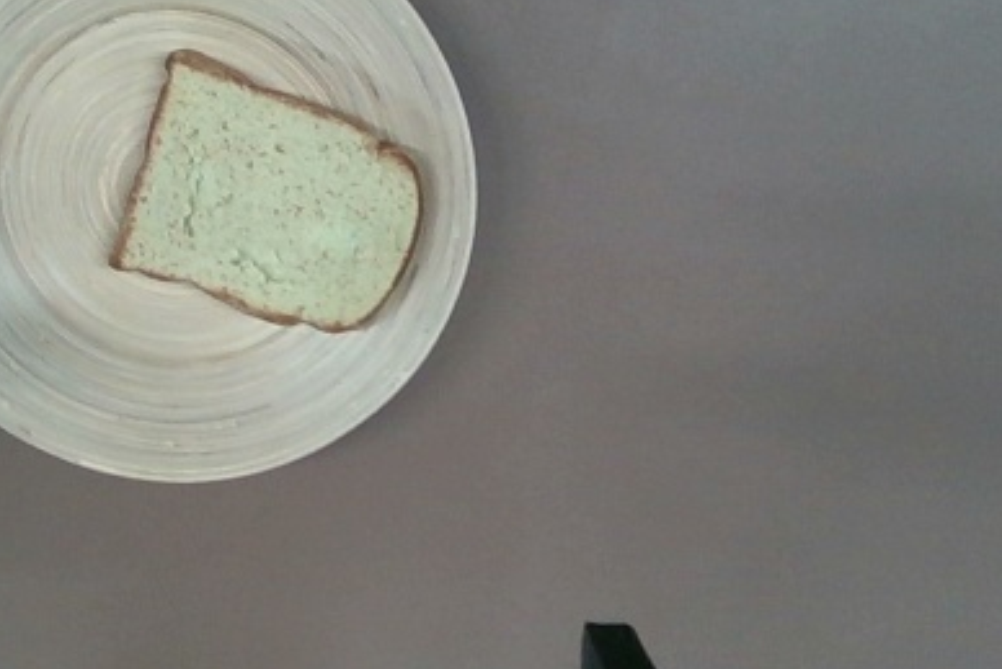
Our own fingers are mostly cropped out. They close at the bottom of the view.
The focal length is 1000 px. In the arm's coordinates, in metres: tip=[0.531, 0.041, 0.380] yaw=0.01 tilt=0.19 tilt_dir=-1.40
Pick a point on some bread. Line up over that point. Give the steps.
Bread: pixel (269, 205)
Going straight down, the gripper lands at: (310, 205)
Offset right in the picture ≈ -0.021 m
Offset up in the picture ≈ 0.000 m
Picture right, in the arm's axes = (cos(yaw), sin(yaw)) = (cos(0.01), sin(0.01)) = (1.000, 0.010)
Picture up, in the arm's axes = (-sin(yaw), cos(yaw)) = (-0.010, 1.000)
Move = offset right × picture right + offset up × picture up = -0.021 × (1.000, 0.010) + 0.000 × (-0.010, 1.000) = (-0.021, 0.000) m
Goal = tip + move = (0.531, 0.041) + (-0.021, 0.000) = (0.510, 0.041) m
Distance to move = √((-0.021)² + 0.000²) = 0.021 m
Lined up to begin with (within 0.02 m)? 0.021 ≥ 0.02, so no
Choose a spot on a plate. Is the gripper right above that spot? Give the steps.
Plate: pixel (16, 83)
Going straight down, the gripper lands at: (310, 205)
Offset right in the picture ≈ -0.145 m
Offset up in the picture ≈ 0.061 m
Picture right, in the arm's axes = (cos(yaw), sin(yaw)) = (cos(0.01), sin(0.01)) = (1.000, 0.010)
Picture up, in the arm's axes = (-sin(yaw), cos(yaw)) = (-0.010, 1.000)
Move = offset right × picture right + offset up × picture up = -0.145 × (1.000, 0.010) + 0.061 × (-0.010, 1.000) = (-0.146, 0.060) m
Goal = tip + move = (0.531, 0.041) + (-0.146, 0.060) = (0.385, 0.101) m
Distance to move = √((-0.146)² + 0.060²) = 0.158 m
Lined up (within 0.02 m)? 0.158 ≥ 0.02, so no
